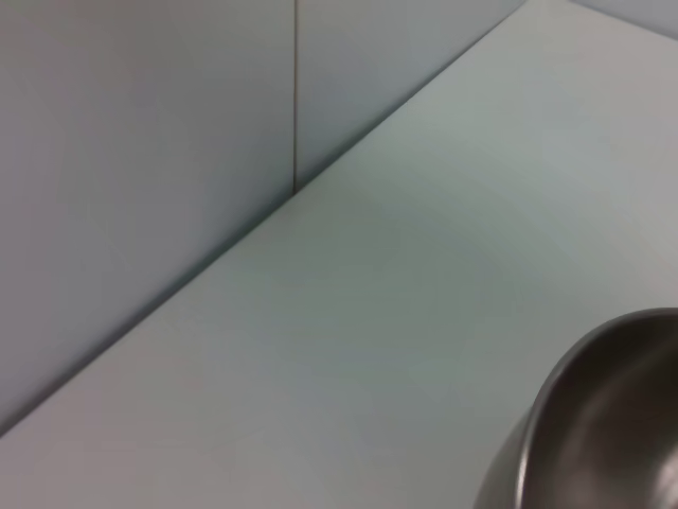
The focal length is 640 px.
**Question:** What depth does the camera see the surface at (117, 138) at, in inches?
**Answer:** 12.3 in

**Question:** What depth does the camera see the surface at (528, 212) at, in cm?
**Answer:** 47.1 cm

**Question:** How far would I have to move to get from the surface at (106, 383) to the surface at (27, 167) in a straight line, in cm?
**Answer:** 14.2 cm

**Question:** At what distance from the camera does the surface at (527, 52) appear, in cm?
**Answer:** 60.6 cm

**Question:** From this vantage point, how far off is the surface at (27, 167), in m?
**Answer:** 0.279 m

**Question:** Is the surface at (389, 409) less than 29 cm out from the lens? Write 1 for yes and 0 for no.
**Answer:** 0

